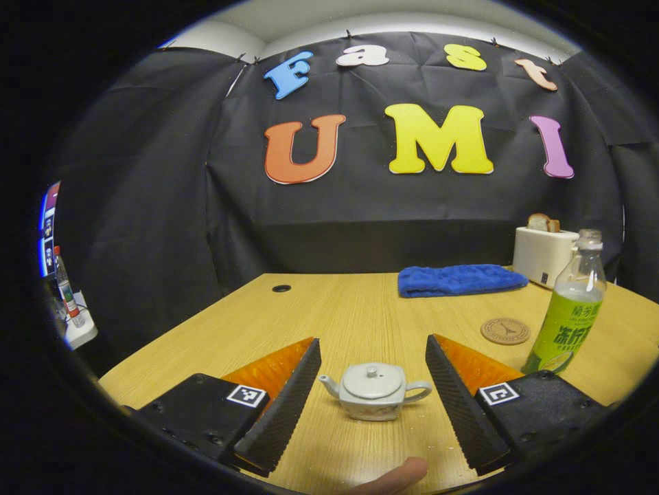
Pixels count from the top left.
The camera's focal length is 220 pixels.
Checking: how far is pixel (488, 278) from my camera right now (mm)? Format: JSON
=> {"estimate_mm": 421}
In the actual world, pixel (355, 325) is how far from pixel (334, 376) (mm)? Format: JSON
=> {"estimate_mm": 142}
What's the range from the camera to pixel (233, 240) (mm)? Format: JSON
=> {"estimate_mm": 774}
